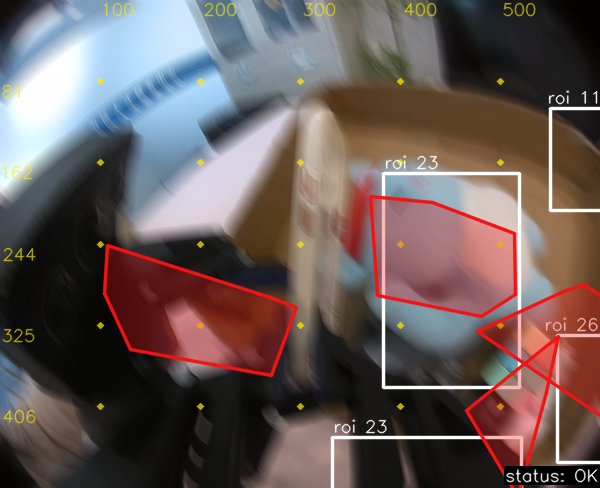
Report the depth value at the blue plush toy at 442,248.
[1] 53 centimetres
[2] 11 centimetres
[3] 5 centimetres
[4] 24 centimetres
[2] 11 centimetres
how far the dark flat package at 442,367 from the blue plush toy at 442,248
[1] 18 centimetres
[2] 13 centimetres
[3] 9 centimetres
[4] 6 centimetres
[3] 9 centimetres
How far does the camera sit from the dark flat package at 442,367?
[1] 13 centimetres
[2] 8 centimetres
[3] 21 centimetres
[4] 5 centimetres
[1] 13 centimetres
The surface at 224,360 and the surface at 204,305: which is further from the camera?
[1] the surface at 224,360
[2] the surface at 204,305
[1] the surface at 224,360
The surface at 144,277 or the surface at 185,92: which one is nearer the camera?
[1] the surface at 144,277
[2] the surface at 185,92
[1] the surface at 144,277
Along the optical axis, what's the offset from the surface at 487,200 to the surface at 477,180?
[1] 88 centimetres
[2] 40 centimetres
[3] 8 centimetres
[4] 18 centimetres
[3] 8 centimetres
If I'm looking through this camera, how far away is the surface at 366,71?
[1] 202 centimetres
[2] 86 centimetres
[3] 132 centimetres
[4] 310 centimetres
[2] 86 centimetres
